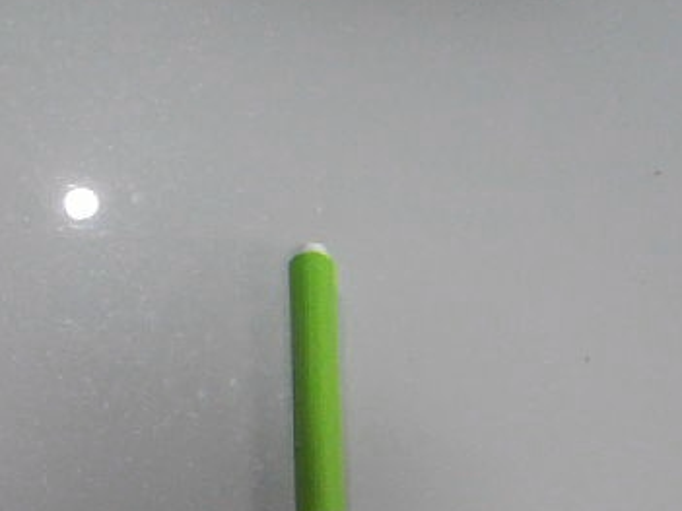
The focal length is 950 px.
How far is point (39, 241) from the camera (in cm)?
34.9
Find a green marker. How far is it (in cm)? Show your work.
Location: (311, 272)
Edge pixels: (295, 422), (343, 420)
Size in pixels = √((343 - 295)² + (422 - 420)²) = 48 px
Physical size ≈ 1.7 cm
Depth = focal length × physical size / size in pixels = 950 × 1.7 / 48 = 33.6 cm
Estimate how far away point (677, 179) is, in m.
0.372
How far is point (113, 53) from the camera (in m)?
0.377
